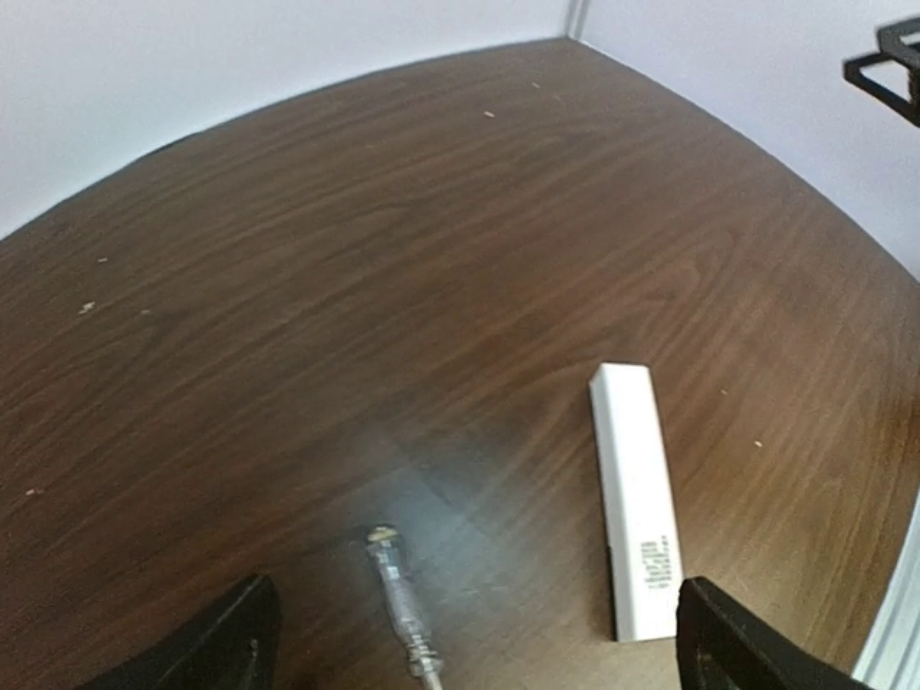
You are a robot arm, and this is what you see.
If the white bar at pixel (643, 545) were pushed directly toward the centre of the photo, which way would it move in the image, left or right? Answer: left
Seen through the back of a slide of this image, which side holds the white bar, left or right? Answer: left
